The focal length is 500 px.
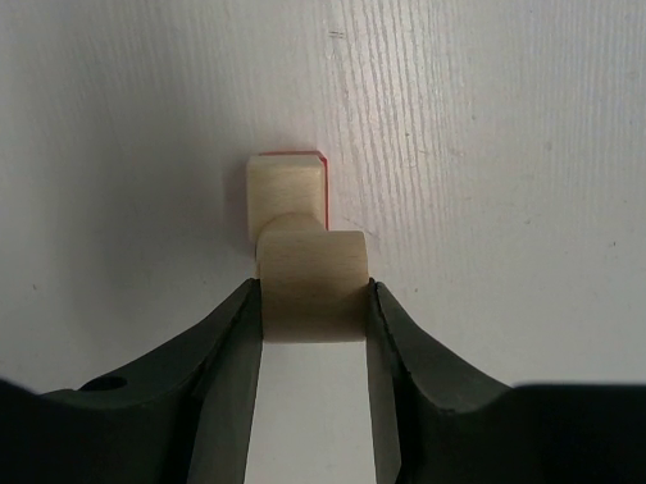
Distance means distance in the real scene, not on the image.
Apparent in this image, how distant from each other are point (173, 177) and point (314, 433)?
0.538 feet

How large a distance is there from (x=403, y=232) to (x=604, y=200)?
4.41 inches

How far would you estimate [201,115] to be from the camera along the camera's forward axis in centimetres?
23.5

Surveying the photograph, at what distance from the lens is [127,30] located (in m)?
0.222

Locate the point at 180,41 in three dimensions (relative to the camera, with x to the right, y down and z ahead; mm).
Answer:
(-64, -90, 226)

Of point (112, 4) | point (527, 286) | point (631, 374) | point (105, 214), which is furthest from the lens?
point (631, 374)

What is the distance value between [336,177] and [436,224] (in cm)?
5.8

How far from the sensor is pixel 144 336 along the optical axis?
26.5 cm

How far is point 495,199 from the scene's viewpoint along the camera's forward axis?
260mm

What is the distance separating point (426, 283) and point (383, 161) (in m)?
0.070

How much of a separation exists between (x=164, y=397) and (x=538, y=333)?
0.266m

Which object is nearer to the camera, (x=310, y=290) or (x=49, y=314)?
(x=310, y=290)

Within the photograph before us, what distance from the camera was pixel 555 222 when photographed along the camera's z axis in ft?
0.873

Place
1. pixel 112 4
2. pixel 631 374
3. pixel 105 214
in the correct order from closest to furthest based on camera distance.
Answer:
pixel 112 4 → pixel 105 214 → pixel 631 374

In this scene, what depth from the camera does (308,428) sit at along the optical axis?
0.951 ft

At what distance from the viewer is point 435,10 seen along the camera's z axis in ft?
0.756

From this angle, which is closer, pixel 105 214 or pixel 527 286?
pixel 105 214

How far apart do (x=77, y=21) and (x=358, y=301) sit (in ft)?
0.588

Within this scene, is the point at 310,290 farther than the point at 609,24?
No

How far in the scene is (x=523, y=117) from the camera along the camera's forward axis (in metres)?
0.248

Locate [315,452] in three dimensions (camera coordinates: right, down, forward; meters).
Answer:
(-0.004, 0.124, 0.295)

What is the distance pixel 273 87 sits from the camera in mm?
234

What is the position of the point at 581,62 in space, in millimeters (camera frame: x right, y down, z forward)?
(128, -90, 243)
